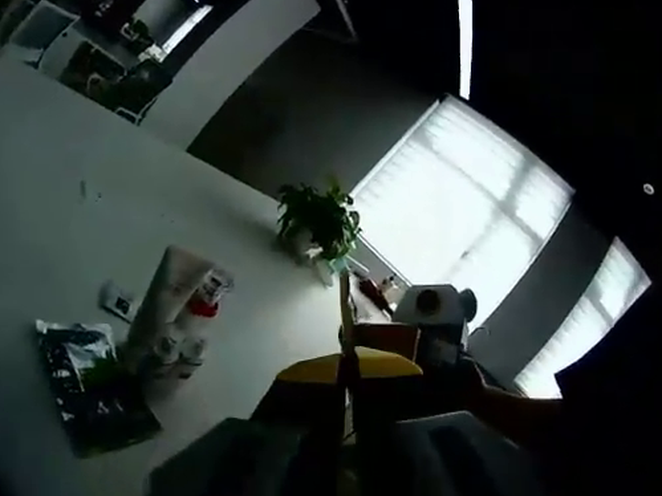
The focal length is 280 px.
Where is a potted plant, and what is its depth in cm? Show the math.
Position in the image: (319, 222)
Endpoints: (319, 191), (319, 272)
Span in the image = 272 − 191 = 81 px
True span ≈ 34.6 cm
Distance from the camera = focal length × true span / span in the image = 280 × 34.6 / 81 = 119.6 cm
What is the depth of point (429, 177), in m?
2.627
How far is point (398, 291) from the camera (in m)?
1.781
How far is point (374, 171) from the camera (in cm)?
276.4
